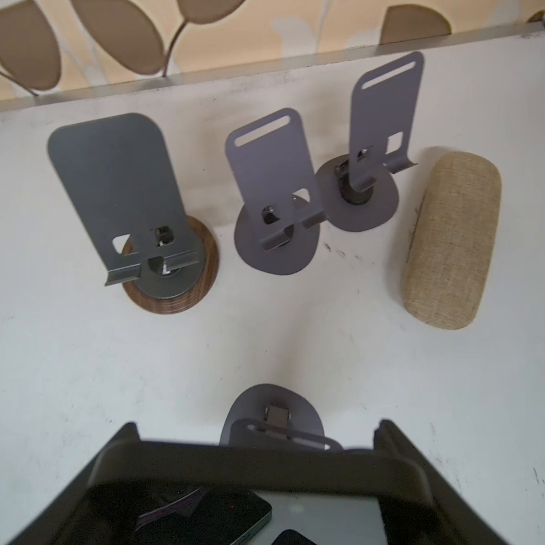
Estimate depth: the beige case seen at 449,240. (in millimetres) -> ~258 millimetres
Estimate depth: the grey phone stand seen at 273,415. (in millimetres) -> ~243 millimetres
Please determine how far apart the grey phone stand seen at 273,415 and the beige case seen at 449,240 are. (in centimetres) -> ~19.9 centimetres
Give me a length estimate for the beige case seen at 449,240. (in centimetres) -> ~15.8 centimetres
